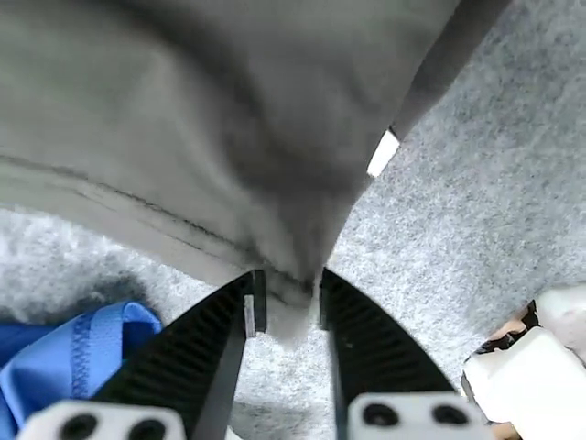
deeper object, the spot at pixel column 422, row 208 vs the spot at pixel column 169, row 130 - The spot at pixel column 422, row 208.
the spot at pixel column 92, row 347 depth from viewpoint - 5.6in.
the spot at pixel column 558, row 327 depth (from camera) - 8.3in.
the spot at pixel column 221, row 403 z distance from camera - 3.7in.
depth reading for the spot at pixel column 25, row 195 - 5.4in.
